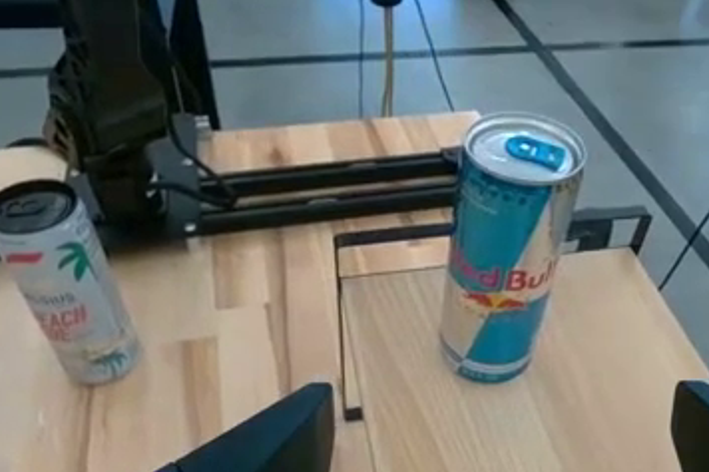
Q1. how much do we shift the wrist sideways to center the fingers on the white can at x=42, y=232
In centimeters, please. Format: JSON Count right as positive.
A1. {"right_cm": -26.0}

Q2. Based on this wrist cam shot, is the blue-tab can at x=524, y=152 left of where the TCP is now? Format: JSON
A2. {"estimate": false}

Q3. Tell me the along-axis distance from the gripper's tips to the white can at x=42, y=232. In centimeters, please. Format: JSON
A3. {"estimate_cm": 28.7}

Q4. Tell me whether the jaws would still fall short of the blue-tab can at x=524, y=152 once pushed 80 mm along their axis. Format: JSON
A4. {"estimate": true}

